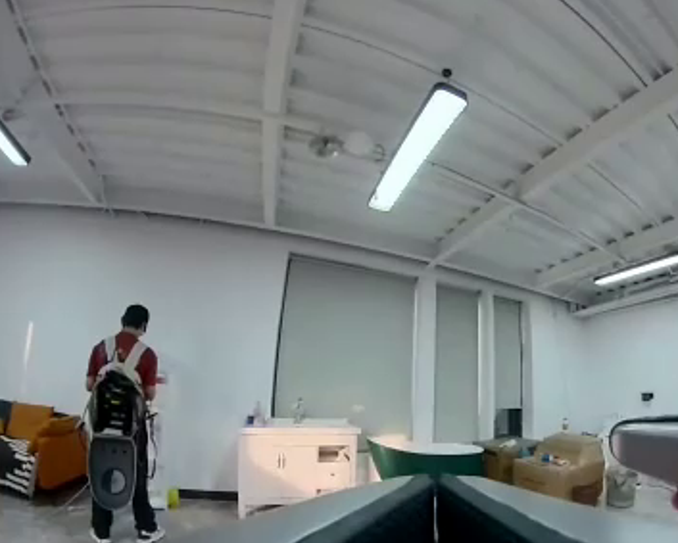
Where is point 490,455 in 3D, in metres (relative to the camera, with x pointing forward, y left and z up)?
(2.256, -1.443, -1.848)

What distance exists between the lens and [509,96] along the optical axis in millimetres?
1500

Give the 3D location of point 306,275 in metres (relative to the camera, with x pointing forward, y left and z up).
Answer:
(3.317, 0.357, -0.039)

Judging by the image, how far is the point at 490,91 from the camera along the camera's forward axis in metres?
1.51

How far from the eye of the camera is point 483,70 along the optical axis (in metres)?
1.41

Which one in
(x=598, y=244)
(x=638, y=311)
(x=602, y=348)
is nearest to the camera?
(x=598, y=244)

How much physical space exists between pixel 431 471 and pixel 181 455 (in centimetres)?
227.2

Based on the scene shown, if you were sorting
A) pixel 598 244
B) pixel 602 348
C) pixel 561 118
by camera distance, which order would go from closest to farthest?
1. pixel 561 118
2. pixel 598 244
3. pixel 602 348

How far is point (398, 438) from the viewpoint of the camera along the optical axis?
285.6 cm

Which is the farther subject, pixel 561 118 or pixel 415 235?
pixel 415 235

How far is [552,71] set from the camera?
124.9cm

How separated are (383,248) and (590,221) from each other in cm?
224.4

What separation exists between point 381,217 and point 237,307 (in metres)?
1.71

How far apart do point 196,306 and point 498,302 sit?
374.6 centimetres

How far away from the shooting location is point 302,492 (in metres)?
2.02

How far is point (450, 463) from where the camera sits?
81.98 inches

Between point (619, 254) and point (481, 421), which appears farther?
point (481, 421)

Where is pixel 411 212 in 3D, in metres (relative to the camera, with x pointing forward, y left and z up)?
(2.887, -0.701, 0.611)

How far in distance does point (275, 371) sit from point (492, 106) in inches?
112.92

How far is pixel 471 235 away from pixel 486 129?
117.8cm

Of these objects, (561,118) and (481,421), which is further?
(481,421)

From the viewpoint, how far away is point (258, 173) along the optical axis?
2.71m

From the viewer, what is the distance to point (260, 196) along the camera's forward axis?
3.05 m
